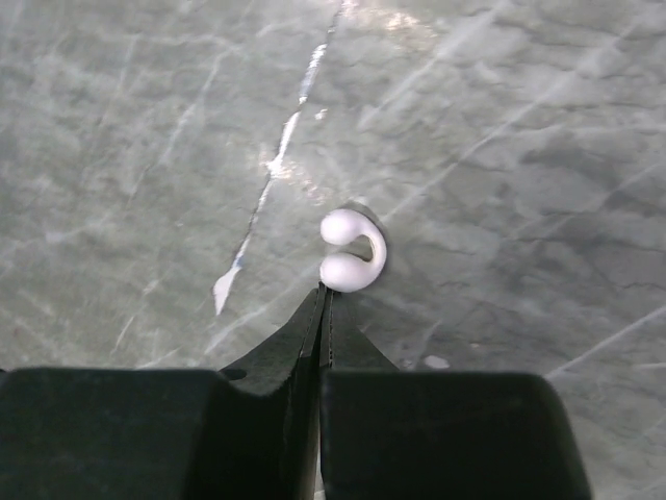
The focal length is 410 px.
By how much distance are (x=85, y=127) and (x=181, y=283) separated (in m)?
0.072

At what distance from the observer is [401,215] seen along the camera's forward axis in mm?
138

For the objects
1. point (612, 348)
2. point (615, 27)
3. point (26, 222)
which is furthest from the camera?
point (26, 222)

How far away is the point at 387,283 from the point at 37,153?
15.5cm

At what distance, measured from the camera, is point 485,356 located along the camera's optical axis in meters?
0.145

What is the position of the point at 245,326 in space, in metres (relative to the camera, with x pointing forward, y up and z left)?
(0.168, -0.032, 0.039)

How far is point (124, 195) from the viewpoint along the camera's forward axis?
16.5 cm

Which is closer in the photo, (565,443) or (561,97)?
(565,443)

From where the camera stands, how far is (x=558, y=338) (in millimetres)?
136

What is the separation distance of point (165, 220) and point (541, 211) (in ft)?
0.451

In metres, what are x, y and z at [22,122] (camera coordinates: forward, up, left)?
(0.168, 0.052, 0.132)

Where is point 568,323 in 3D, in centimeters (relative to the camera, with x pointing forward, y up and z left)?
(13.4, -2.5, -7.5)

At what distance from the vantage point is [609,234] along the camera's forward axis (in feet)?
0.406

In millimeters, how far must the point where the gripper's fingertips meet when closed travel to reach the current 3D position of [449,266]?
45

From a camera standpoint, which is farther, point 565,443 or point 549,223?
point 549,223

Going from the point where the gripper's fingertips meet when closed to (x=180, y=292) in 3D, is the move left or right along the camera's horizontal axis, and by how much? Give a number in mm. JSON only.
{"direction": "left", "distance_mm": 62}

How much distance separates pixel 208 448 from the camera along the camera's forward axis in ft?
0.111

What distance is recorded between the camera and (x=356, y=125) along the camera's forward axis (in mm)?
134

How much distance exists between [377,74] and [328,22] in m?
0.022

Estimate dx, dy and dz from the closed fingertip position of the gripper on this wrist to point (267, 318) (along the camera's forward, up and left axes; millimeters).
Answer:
(15, -10, 24)

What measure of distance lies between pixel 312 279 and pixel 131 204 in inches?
3.19

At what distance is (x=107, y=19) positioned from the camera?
146 mm

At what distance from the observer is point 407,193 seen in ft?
0.446

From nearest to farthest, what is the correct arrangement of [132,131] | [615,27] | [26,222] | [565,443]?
1. [565,443]
2. [615,27]
3. [132,131]
4. [26,222]

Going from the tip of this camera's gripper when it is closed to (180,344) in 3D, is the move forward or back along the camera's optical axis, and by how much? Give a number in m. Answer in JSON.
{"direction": "forward", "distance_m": 0.031}

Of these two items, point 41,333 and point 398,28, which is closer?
point 398,28

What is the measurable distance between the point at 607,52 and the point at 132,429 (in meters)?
0.138
